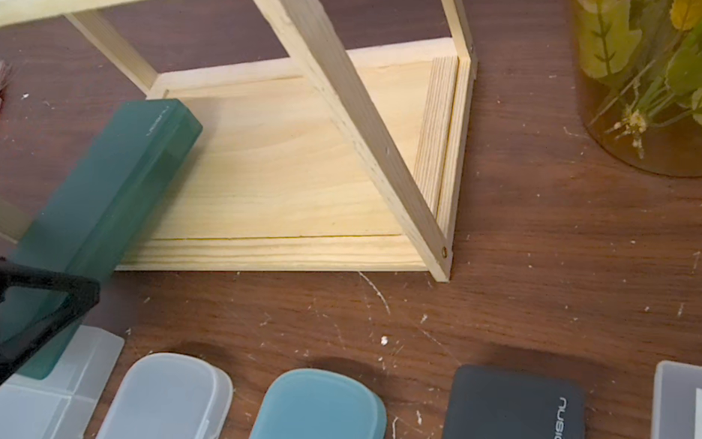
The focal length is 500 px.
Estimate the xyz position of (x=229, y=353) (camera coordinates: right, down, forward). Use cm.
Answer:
(-7.9, 8.7, 36.8)

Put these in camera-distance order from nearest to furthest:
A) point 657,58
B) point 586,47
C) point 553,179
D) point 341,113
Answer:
point 341,113
point 657,58
point 586,47
point 553,179

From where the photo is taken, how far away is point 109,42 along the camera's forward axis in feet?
1.57

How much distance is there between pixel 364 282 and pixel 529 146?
14.6cm

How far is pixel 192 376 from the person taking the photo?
35.3 cm

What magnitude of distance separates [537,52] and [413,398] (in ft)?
0.87

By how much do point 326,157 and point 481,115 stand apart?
122mm

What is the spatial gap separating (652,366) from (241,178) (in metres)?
0.32

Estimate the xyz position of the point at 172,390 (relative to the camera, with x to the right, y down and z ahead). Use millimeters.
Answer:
(-111, 104, 354)

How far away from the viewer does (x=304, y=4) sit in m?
0.17

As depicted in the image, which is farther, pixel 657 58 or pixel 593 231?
pixel 593 231

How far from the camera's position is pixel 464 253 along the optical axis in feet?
1.07

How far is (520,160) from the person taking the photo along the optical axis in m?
0.34

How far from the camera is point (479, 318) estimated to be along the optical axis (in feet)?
0.98

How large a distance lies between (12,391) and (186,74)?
277 mm

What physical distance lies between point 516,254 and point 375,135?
0.14 metres

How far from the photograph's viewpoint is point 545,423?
9.29 inches

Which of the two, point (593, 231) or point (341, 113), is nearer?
point (341, 113)

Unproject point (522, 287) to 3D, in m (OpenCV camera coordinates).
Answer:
(0.107, 0.039, 0.297)

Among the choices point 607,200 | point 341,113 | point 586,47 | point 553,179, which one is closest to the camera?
point 341,113

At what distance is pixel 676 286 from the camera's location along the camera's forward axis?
0.26 meters

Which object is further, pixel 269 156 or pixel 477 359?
pixel 269 156

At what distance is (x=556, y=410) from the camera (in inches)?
9.31
